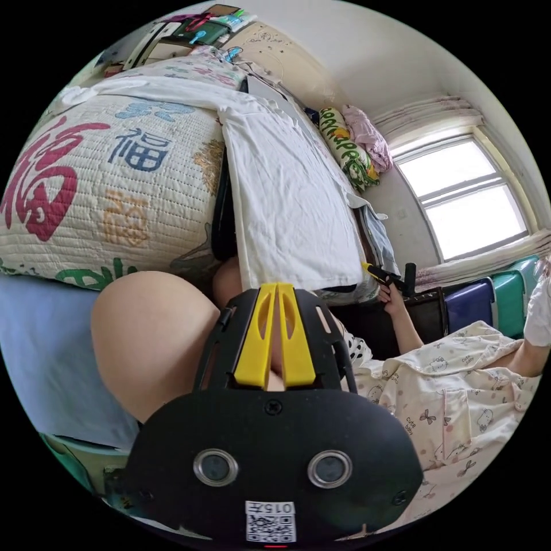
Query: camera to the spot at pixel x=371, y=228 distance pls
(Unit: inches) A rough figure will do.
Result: 32in.
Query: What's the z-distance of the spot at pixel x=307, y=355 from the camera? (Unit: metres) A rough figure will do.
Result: Close to 0.07m.
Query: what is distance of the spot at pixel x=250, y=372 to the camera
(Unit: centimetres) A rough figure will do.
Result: Around 6cm.
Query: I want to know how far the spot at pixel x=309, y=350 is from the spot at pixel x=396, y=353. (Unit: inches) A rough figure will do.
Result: Around 45in.
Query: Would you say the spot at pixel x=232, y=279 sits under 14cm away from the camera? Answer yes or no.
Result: No
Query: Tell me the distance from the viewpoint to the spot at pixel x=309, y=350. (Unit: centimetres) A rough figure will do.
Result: It's about 7cm away.
